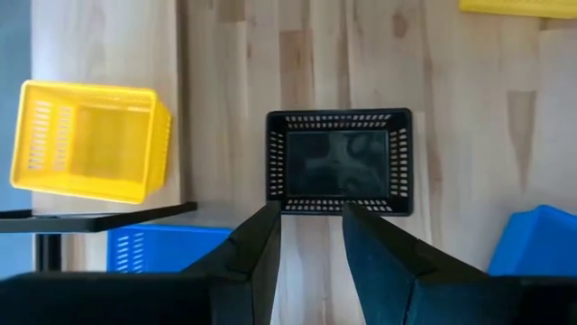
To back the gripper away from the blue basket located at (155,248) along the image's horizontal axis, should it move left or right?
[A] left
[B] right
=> [B] right
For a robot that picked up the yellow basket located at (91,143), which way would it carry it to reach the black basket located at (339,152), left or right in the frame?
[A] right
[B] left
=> [A] right
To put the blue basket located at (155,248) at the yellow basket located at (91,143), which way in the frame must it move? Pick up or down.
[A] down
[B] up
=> [B] up
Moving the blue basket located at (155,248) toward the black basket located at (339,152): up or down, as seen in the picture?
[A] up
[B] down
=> [A] up
